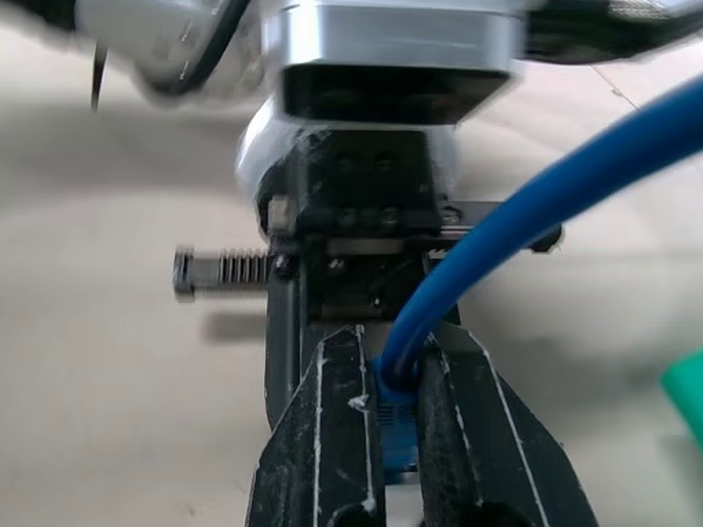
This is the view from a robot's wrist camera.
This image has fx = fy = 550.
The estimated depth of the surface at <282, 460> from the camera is 6.4 cm.
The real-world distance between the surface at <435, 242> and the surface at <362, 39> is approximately 5.8 cm.
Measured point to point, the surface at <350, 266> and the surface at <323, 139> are 3.2 cm apart.
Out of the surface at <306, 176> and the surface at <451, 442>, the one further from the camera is the surface at <306, 176>.
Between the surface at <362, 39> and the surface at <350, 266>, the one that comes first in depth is the surface at <362, 39>.
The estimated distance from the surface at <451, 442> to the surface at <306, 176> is 8.1 cm.
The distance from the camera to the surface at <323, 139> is 13.5 cm.
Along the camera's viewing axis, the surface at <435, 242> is 13.3 cm out.
